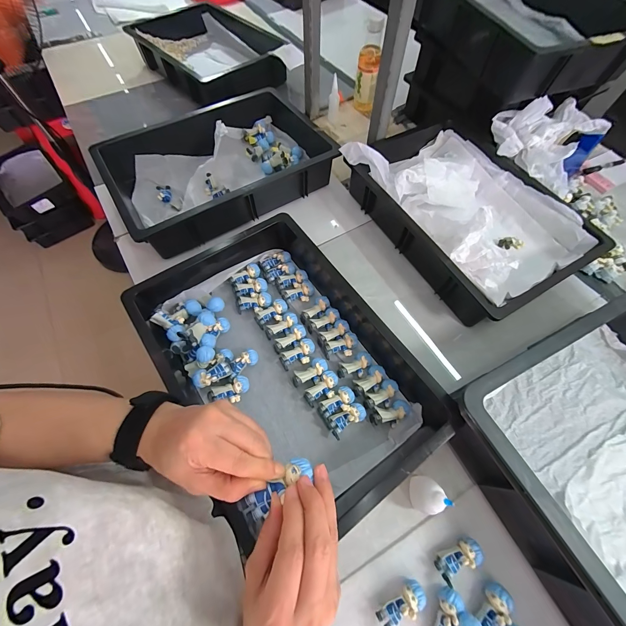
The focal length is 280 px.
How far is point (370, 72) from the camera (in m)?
0.769
